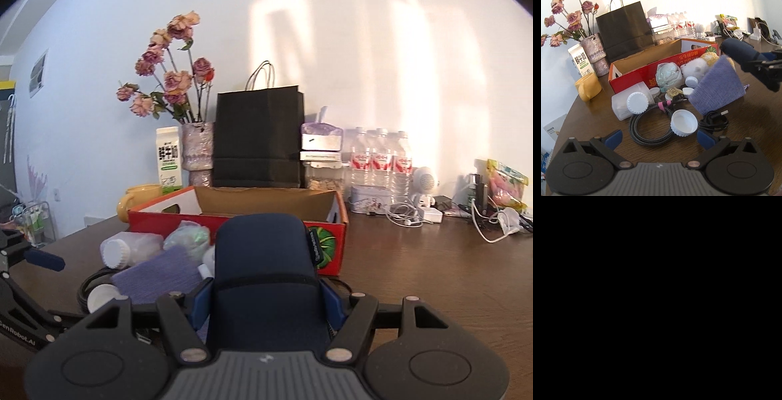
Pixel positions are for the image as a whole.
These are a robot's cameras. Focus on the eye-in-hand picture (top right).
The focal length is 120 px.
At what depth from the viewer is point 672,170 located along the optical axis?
5.3cm

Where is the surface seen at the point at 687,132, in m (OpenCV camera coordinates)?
(0.036, 0.047, 0.154)

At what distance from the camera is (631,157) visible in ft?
0.53

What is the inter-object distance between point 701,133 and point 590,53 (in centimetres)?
62.0

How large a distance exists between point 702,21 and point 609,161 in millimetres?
947

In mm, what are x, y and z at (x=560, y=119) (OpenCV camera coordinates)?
(-853, 171, 707)

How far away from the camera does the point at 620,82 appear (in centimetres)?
25.9

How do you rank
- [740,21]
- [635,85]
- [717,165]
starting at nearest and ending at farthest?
[717,165] < [635,85] < [740,21]

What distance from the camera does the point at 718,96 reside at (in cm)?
17.4

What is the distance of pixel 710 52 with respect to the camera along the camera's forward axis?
277mm

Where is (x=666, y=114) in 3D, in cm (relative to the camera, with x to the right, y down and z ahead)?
(0.9, 3.2, 21.9)

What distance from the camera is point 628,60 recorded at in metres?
0.45

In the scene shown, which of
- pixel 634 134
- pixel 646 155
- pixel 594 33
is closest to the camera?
pixel 646 155

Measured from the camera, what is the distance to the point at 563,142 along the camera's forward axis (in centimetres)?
22.5

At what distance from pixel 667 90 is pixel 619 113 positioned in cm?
11.1

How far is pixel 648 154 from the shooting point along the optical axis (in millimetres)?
162

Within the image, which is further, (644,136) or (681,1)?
(681,1)

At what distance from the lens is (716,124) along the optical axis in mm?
165

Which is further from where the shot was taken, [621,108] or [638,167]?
[621,108]

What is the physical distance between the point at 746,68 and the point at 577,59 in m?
0.64

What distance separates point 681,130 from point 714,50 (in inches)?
10.91

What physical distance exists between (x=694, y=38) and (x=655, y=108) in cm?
69.3

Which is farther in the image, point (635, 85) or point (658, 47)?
point (658, 47)
